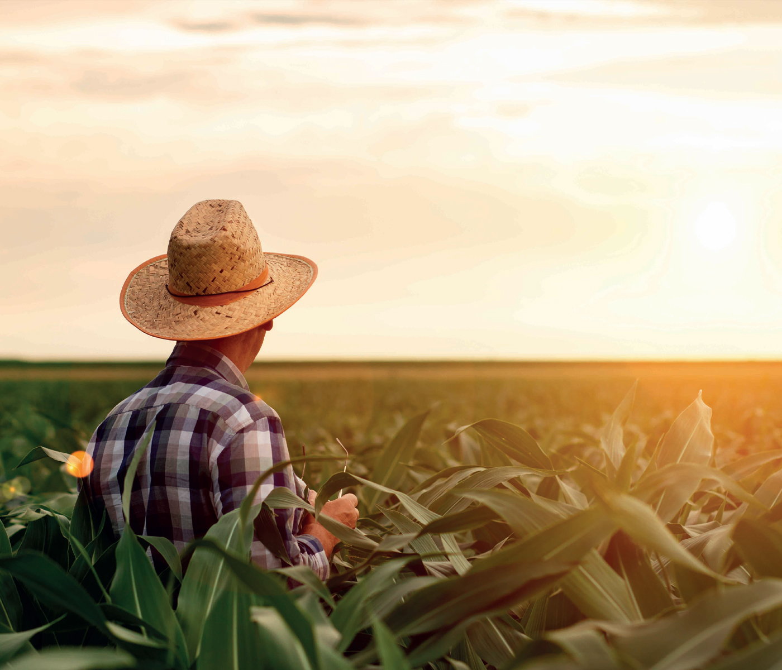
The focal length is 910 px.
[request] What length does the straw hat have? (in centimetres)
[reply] approx. 39 cm
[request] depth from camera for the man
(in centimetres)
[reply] approx. 167 cm
